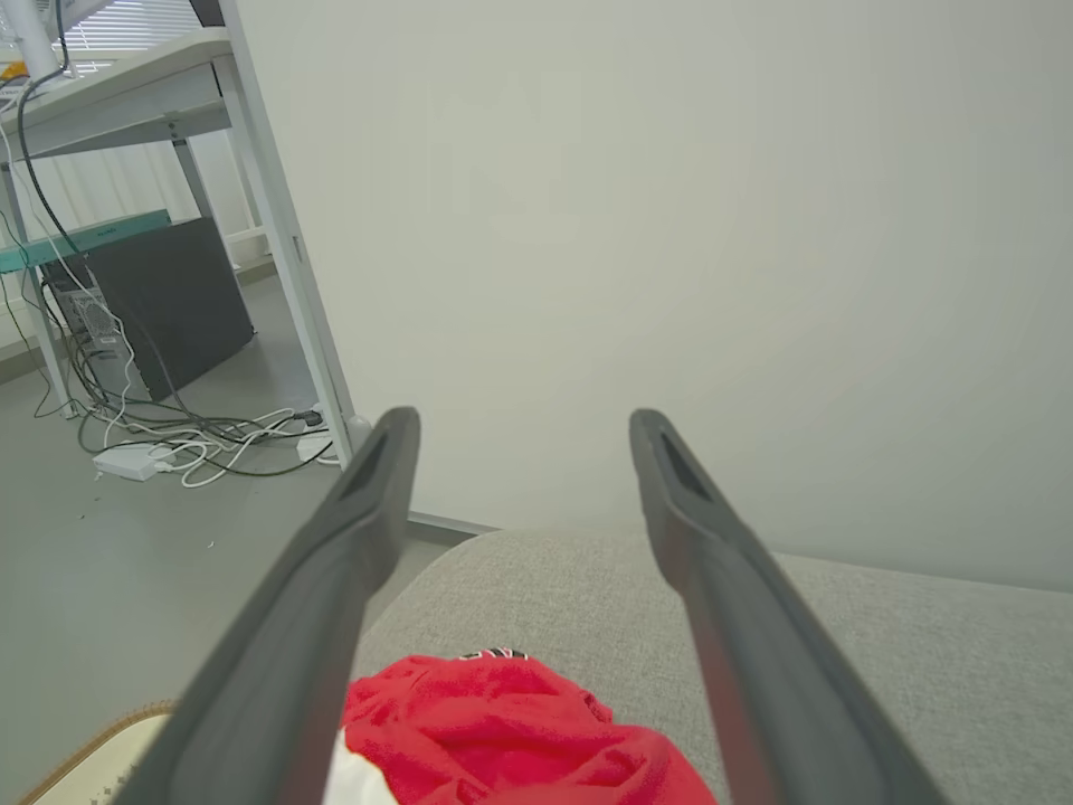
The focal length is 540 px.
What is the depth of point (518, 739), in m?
0.188
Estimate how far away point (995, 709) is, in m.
0.208
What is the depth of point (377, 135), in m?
0.573
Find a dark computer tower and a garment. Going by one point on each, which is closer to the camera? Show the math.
Dark computer tower: at (161, 277), depth: about 152.2 cm
Garment: at (478, 730), depth: about 19.4 cm
Compare the depths: 19.4 < 152.2
Answer: garment
